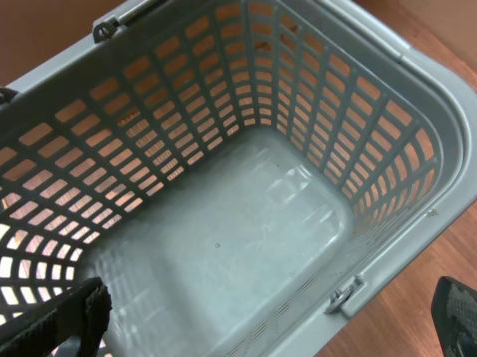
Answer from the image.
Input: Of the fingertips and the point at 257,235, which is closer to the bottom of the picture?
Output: the fingertips
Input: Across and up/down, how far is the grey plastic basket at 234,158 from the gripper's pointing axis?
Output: 2.2 in to the left, 4.5 in down
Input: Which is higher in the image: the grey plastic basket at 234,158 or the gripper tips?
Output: the grey plastic basket at 234,158
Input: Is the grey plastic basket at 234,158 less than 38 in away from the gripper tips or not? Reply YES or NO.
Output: YES
